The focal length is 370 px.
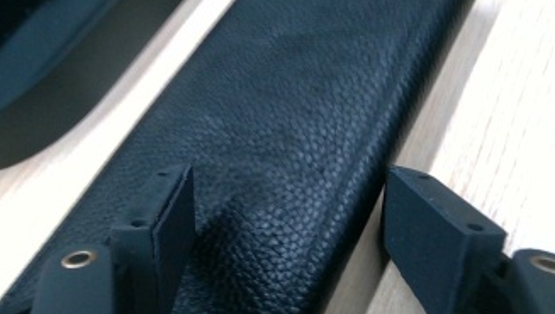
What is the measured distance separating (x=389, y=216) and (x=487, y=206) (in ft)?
0.116

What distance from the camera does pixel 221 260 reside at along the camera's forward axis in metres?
0.088

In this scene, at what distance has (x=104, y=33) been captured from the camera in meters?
0.180

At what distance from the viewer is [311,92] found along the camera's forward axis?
10.9 centimetres

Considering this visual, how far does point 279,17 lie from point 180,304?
0.369ft

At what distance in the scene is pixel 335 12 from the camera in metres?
0.133

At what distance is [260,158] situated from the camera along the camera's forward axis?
0.101 meters

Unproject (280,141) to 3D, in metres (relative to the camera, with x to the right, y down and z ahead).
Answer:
(0.001, -0.004, 0.102)

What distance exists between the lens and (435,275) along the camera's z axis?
0.244 ft

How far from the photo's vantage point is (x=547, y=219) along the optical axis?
0.328ft

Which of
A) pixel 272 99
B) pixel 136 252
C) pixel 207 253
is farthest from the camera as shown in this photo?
pixel 272 99

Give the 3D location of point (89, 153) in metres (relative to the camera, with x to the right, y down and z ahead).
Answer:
(-0.091, -0.002, 0.172)

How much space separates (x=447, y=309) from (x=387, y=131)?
4.3 cm

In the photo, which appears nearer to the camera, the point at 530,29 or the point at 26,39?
the point at 530,29

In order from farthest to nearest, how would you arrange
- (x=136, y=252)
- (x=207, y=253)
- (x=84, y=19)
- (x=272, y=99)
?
(x=84, y=19)
(x=272, y=99)
(x=207, y=253)
(x=136, y=252)

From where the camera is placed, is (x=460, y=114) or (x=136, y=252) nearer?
(x=136, y=252)

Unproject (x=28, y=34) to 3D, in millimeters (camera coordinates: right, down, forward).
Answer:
(-183, -90, 260)

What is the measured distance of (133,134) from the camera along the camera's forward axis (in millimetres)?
136

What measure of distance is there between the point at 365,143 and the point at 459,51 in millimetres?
70

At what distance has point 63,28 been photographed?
24.9cm

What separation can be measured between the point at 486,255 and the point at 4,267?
0.179m

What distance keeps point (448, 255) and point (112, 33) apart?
18.1cm

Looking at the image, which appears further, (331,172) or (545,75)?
(545,75)
